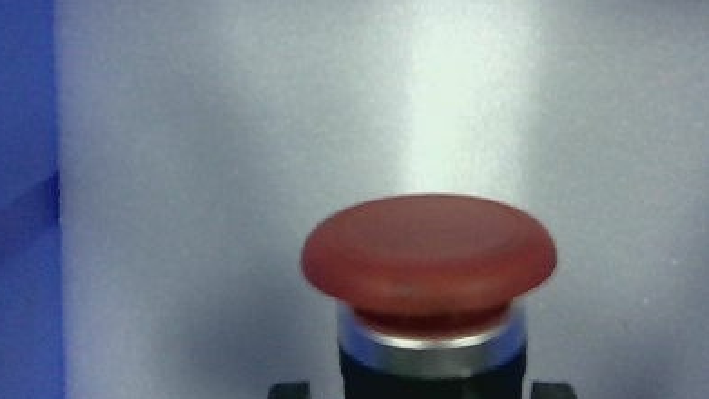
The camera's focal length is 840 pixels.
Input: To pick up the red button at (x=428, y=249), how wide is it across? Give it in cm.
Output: 4.3 centimetres wide.
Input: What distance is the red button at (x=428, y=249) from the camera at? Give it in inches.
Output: Roughly 5.5 inches from the viewpoint.
